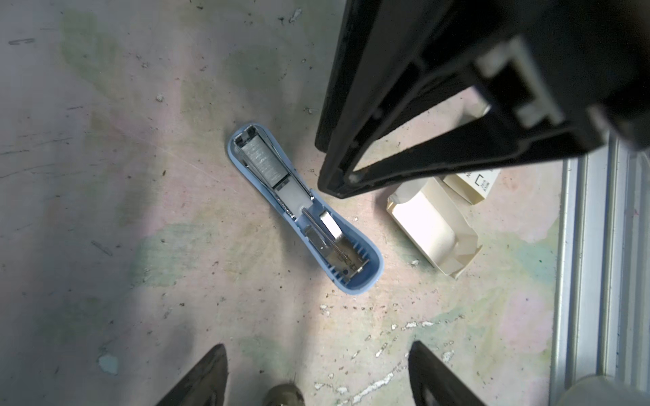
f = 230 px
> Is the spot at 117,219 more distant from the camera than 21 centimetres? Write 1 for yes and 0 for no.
0
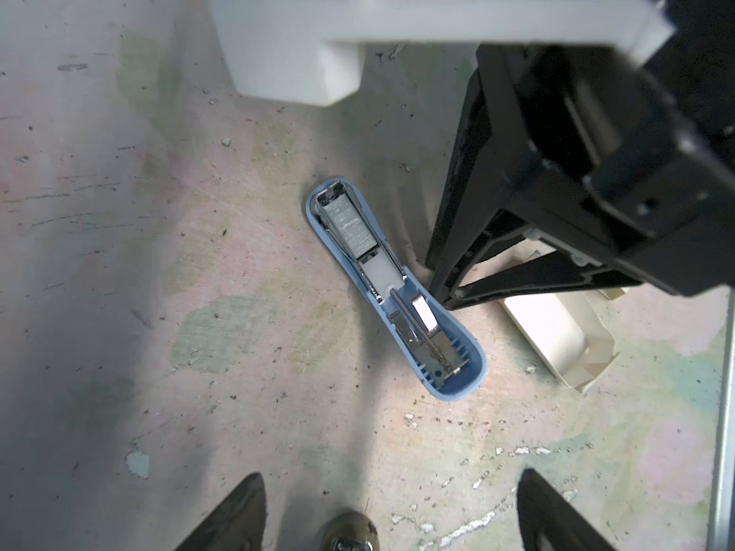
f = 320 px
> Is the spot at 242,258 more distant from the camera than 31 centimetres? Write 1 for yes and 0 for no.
0
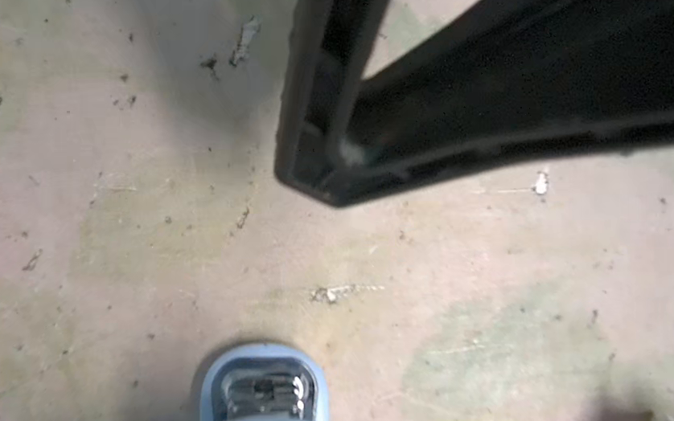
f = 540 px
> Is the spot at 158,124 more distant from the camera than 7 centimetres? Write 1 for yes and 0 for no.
1
